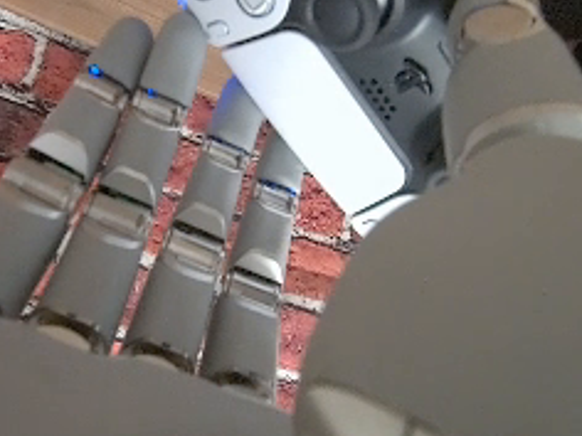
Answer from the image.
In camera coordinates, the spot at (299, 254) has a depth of 0.583 meters.
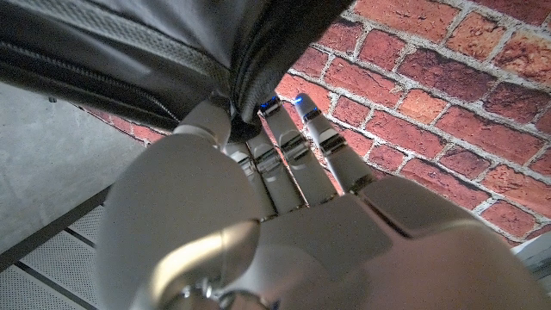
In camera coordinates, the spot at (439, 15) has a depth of 0.380 meters.
